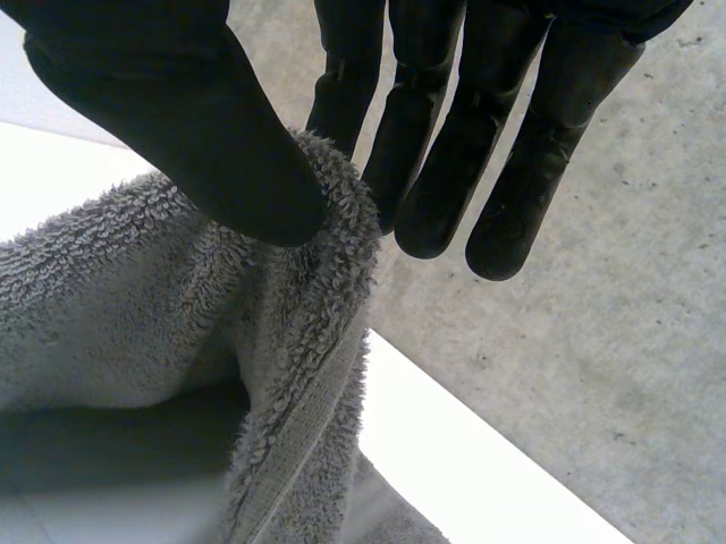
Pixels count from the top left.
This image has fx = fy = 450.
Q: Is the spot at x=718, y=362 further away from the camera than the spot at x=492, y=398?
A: no
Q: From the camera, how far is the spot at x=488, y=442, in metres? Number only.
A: 0.634
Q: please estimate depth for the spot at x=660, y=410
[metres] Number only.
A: 0.580
